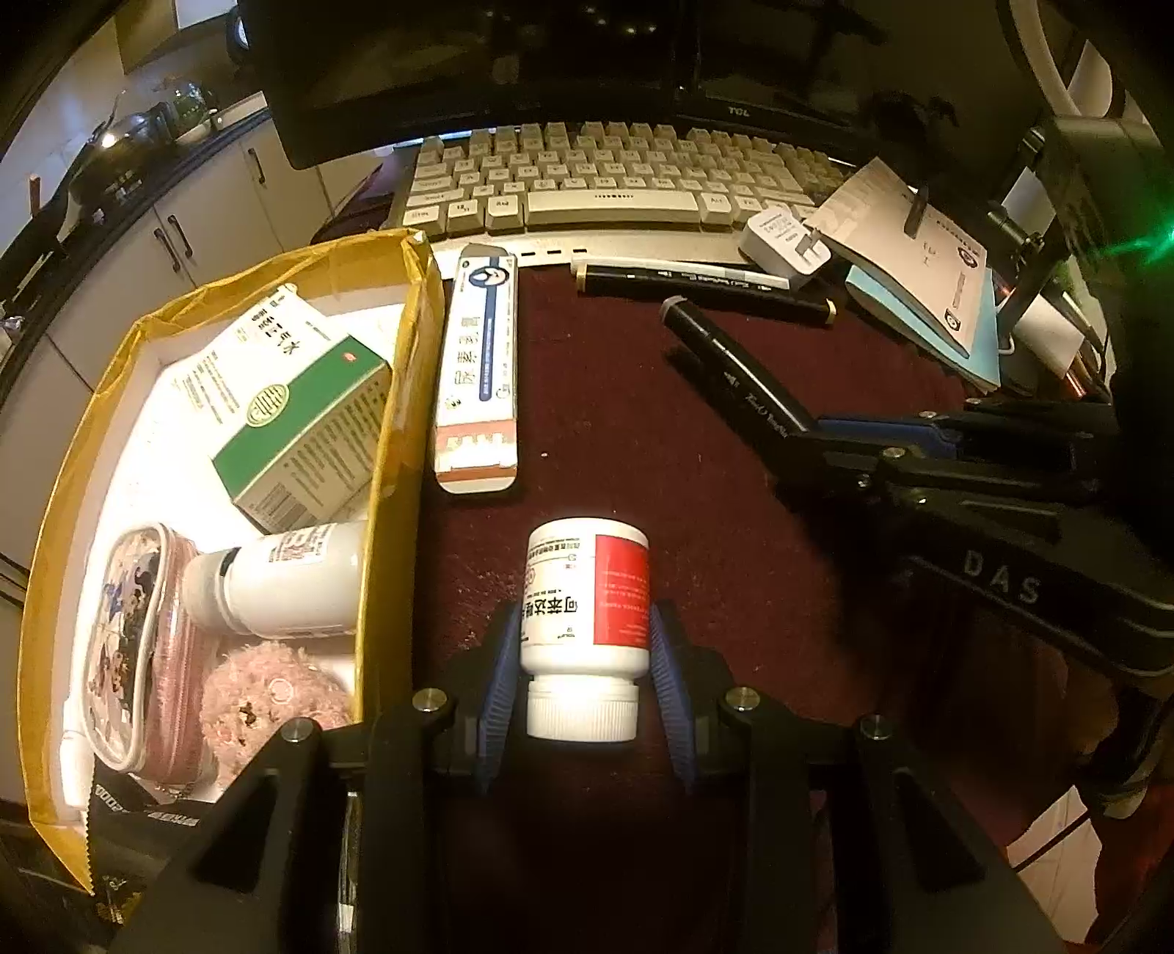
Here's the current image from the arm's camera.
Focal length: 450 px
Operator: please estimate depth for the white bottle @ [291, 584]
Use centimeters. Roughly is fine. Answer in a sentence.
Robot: The camera is 11 cm from the white bottle @ [291, 584].
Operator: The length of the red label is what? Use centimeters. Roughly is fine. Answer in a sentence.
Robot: It's 3 cm long.
